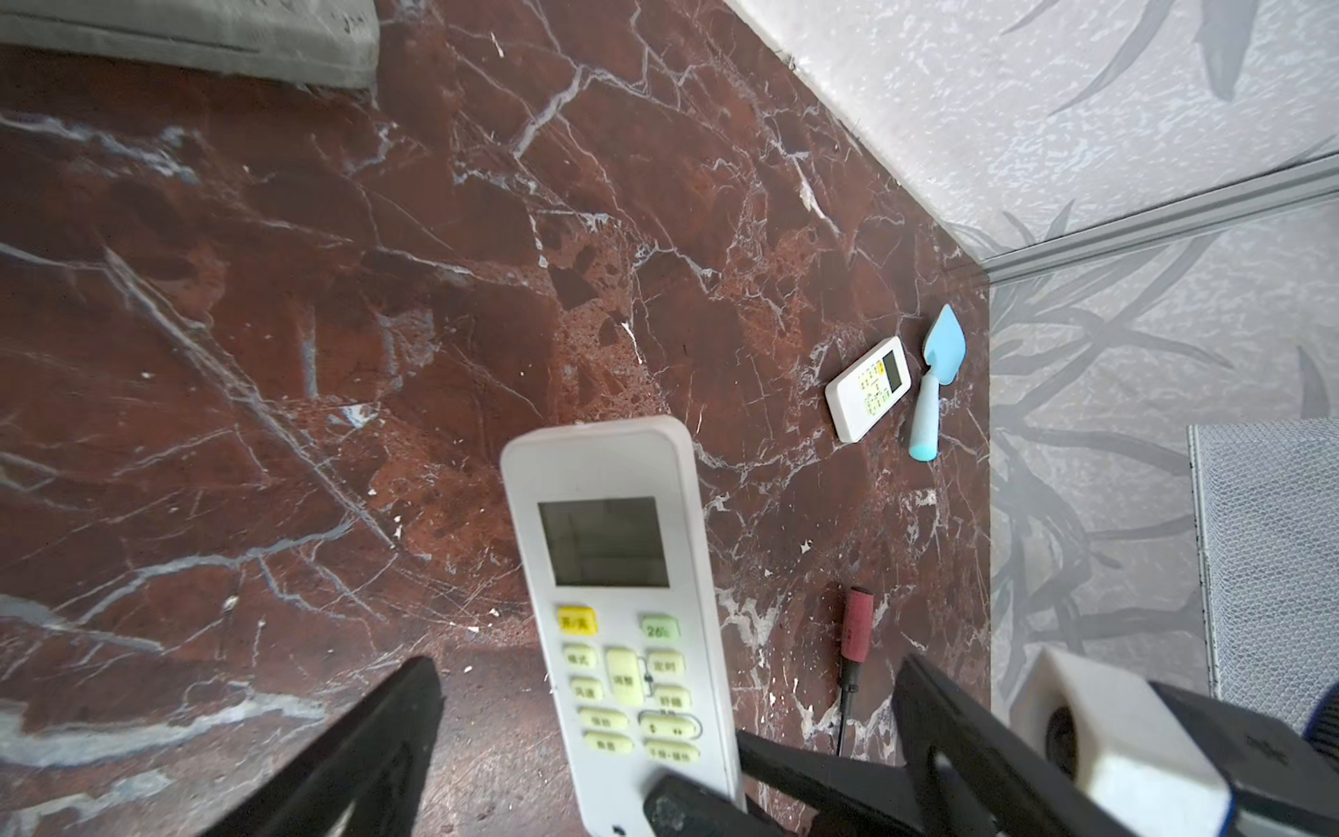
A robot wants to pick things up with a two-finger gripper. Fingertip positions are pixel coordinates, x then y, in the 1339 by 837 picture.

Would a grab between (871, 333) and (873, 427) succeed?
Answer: Yes

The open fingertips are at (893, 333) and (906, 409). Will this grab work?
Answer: No

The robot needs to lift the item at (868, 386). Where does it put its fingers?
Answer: [[848, 344], [869, 437]]

